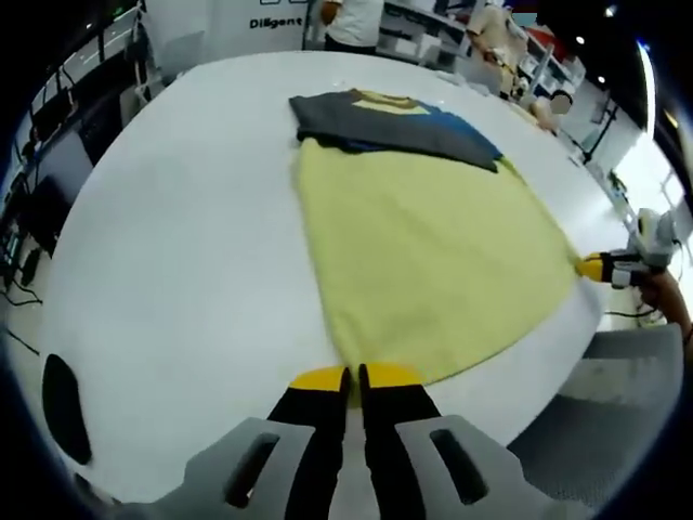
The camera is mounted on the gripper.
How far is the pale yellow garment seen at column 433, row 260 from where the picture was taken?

Roughly 16.9cm.

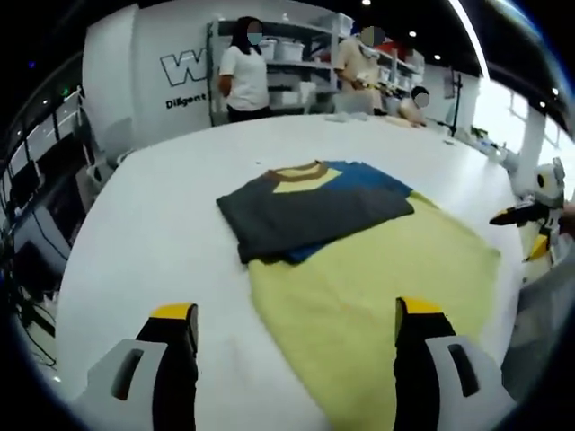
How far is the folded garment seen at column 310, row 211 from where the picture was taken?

Roughly 27.2cm.

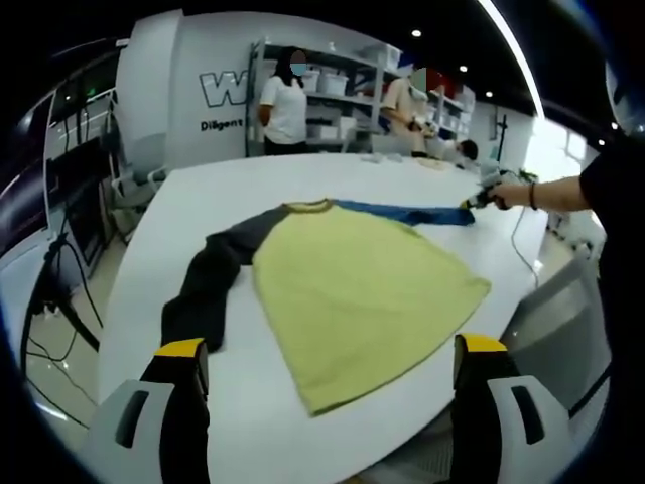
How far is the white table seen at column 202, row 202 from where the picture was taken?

Roughly 52.6cm.

